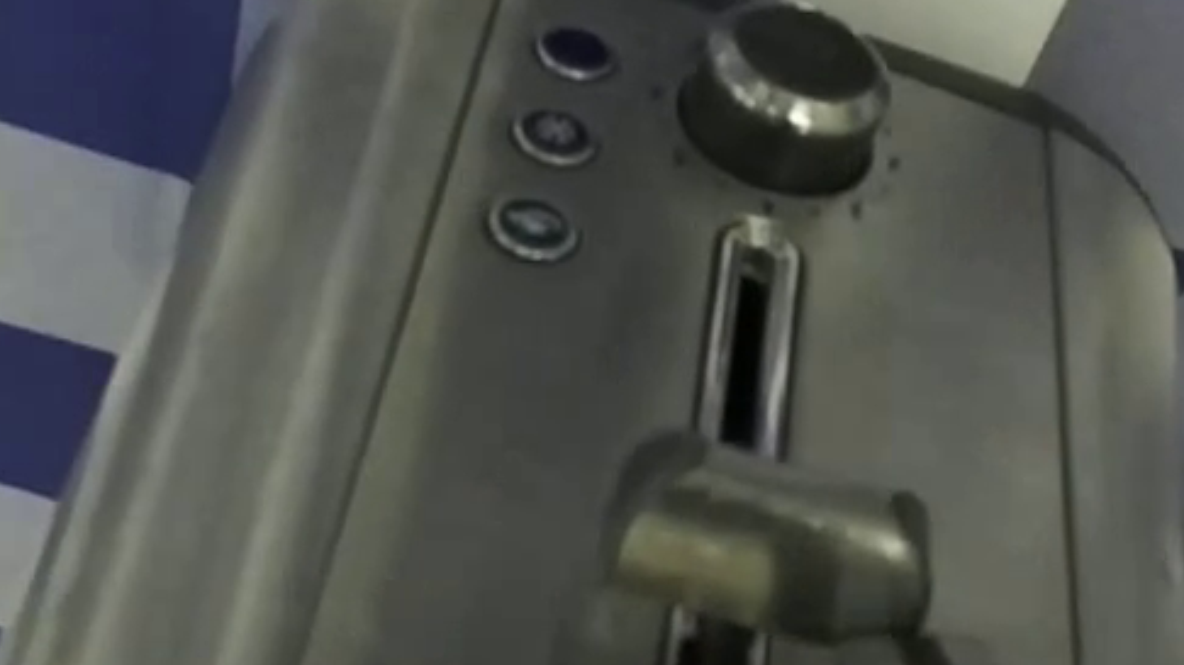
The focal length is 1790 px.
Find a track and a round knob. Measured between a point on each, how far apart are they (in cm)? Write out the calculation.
Track: at (746, 339), depth ~ 20.9 cm
Round knob: at (788, 96), depth ~ 22.0 cm
Offset in the image plane ~ 3.2 cm
Depth offset = 22.0 - 20.9 = 1.1 cm
Distance = sqrt(offset in the image plane**2 + depth offset**2) = sqrt(3.2**2 + 1.1**2) = 3.4 cm
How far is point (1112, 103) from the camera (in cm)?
27.2
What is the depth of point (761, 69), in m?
0.222
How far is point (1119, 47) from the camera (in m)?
0.265
